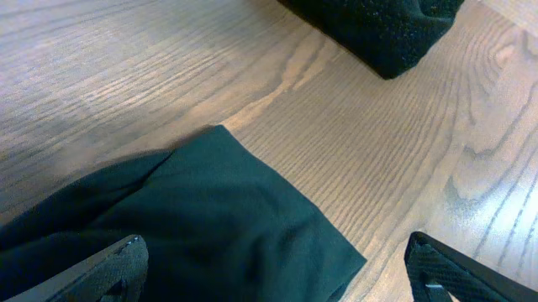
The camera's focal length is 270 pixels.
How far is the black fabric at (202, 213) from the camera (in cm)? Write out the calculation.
Real size ≈ 20.5 cm
Edge pixels: (26, 213), (321, 213)
Apparent size = 321 - 26 = 295 px
Depth = focal length · real size / apparent size = 270 · 20.5 / 295 = 18.8 cm
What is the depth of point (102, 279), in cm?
7.4
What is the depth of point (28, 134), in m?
0.21
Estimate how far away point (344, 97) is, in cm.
30.8
